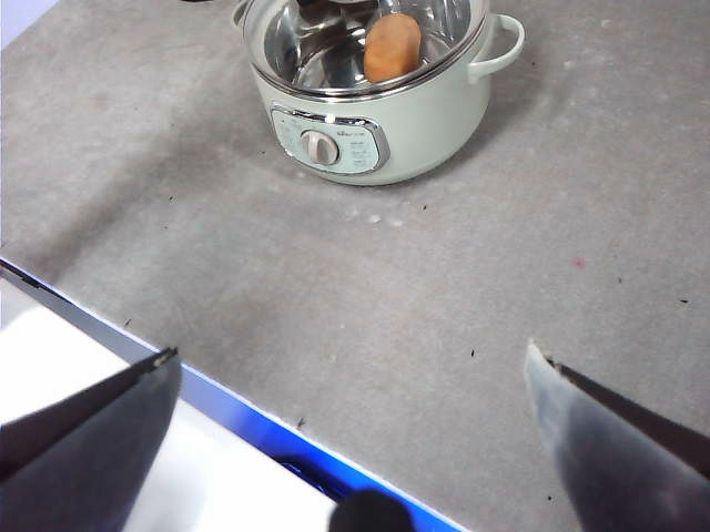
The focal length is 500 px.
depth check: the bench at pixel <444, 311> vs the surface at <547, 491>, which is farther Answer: I'd go with the bench at pixel <444, 311>.
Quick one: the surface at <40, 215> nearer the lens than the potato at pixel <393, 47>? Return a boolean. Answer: False
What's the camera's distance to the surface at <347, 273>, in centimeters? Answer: Approximately 50.1 centimeters.
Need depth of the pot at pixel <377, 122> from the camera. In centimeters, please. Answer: The depth is 44.5 centimeters.
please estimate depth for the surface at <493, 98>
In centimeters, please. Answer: Depth: 58.3 centimeters.
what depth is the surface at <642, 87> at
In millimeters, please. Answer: Depth: 553 millimeters.
